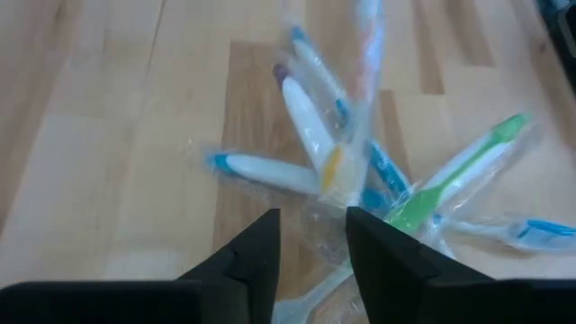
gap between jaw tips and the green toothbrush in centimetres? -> 9.3 cm
